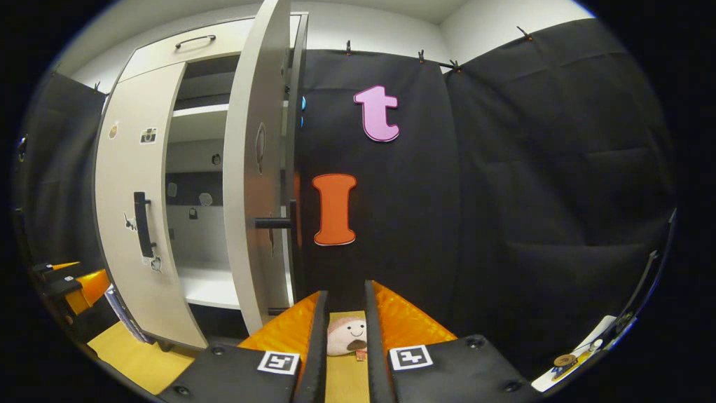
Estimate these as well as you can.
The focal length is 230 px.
measured depth of the surface at x=204, y=254 = 0.316 m.
measured distance the surface at x=317, y=271 to the surface at x=260, y=137 = 0.397 m.
the surface at x=347, y=307 depth from viewpoint = 0.466 m.
deeper of the surface at x=242, y=224 and the surface at x=317, y=271 = The surface at x=317, y=271.
camera range to the surface at x=260, y=137 = 0.098 m.
distance camera to the surface at x=415, y=193 = 0.475 m.
Euclidean distance the surface at x=347, y=307 to the surface at x=394, y=256 = 0.172 m.
